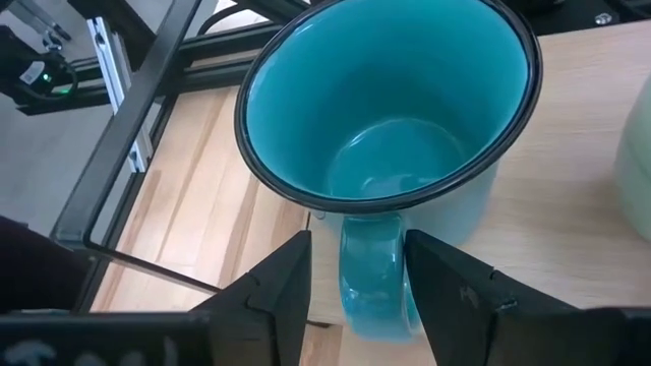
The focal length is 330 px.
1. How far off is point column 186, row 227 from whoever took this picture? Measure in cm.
29.8 centimetres.
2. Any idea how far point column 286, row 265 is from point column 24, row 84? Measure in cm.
55.5 centimetres.
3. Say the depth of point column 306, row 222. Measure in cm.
26.0 centimetres.
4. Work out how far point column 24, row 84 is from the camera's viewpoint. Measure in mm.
438 millimetres.
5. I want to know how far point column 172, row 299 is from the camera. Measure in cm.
26.7 centimetres.
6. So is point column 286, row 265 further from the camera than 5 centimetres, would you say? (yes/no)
Yes.
